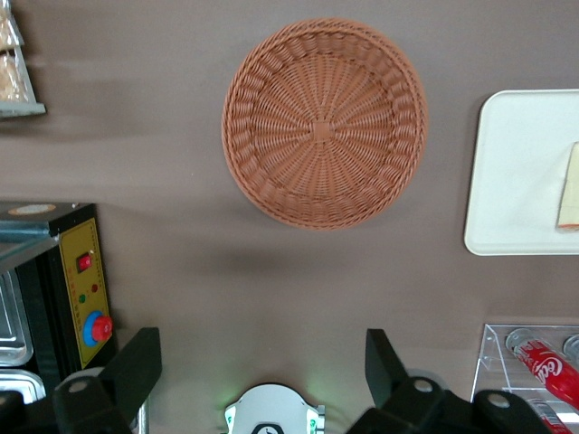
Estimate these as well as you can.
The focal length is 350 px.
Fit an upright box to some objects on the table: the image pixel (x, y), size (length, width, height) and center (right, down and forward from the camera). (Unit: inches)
- round wicker basket: [324, 127], [11.2, 11.0, 2.4], [2.0, -5.0, 20.7] in

